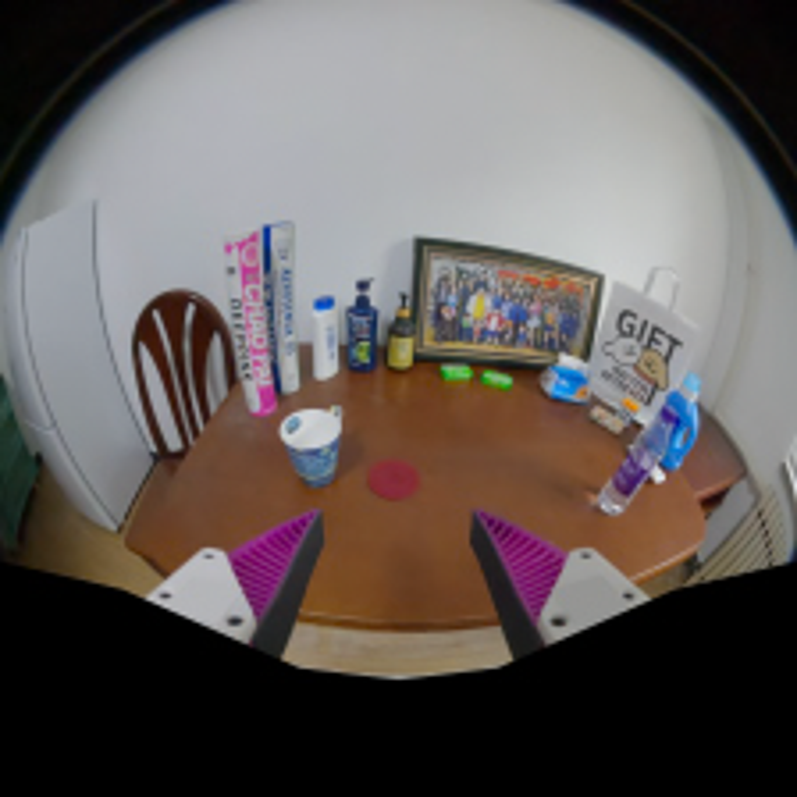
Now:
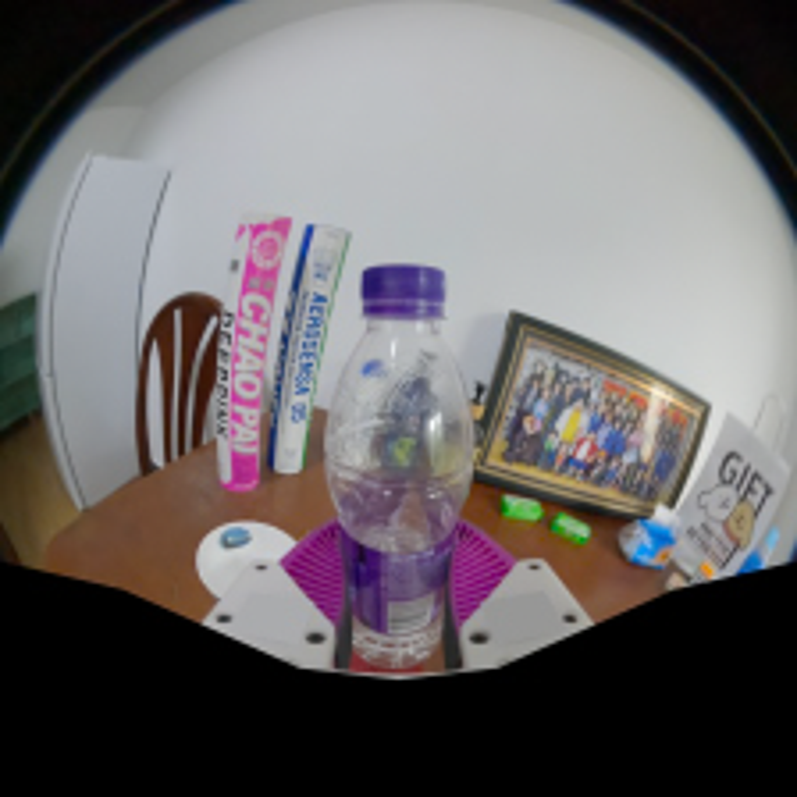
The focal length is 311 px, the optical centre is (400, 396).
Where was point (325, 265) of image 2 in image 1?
[284, 249]
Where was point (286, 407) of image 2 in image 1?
[281, 347]
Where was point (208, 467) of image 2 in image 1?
[238, 408]
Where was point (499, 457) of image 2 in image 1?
[431, 339]
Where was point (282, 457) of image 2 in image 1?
[286, 381]
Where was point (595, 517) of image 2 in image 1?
[515, 369]
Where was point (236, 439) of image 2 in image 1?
[259, 377]
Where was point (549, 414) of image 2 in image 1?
[460, 302]
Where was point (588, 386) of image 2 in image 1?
[486, 276]
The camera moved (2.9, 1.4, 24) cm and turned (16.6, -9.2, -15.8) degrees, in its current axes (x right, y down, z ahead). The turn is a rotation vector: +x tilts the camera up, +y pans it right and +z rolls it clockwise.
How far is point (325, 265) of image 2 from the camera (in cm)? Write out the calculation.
Match in image 1: (284, 249)
Lens distortion: too large to triangulate
Estimated depth ≈ 37.3 cm
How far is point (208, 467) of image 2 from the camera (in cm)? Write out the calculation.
Match in image 1: (238, 408)
Lens distortion: too large to triangulate
Estimated depth ≈ 42.5 cm
